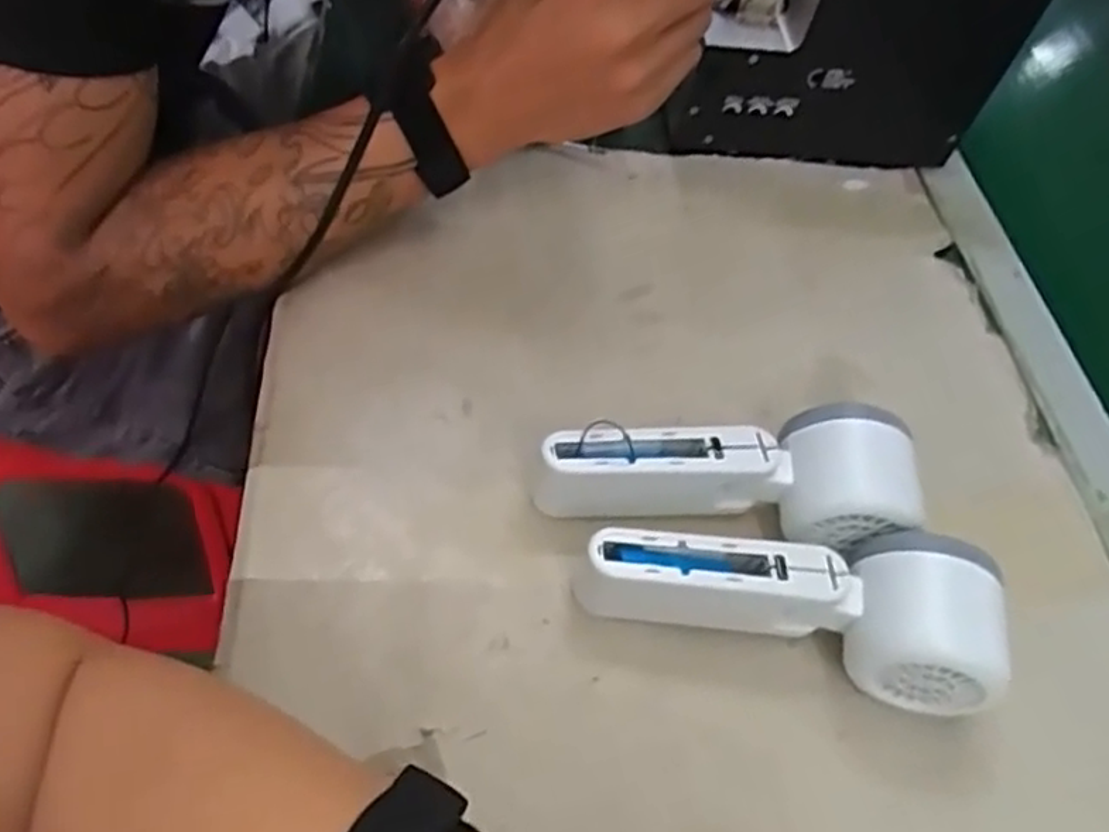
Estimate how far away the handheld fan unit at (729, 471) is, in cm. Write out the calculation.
Opposite edges: (533, 478), (919, 478)
Real span ≈ 17.5 cm
Apparent span = 919 − 533 = 386 px
Focal length ≈ 880 px
Distance from the camera = focal length × real span ÷ apparent span = 880 × 17.5 ÷ 386 = 39.9 cm
